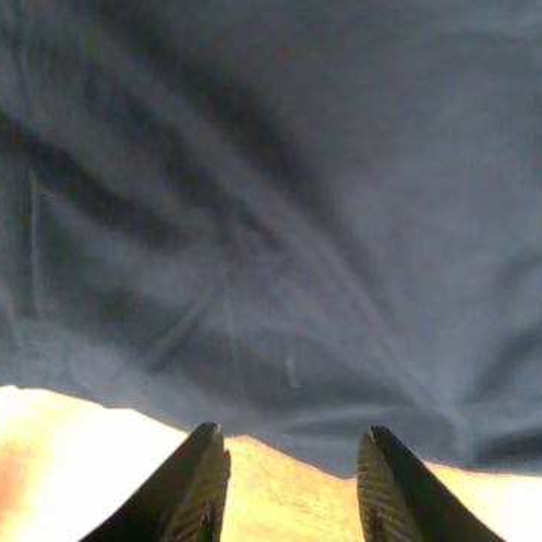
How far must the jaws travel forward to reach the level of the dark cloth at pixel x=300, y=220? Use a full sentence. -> Moving straight along its axis, the tool tip reaches the level of the dark cloth at pixel x=300, y=220 after 12.6 centimetres.
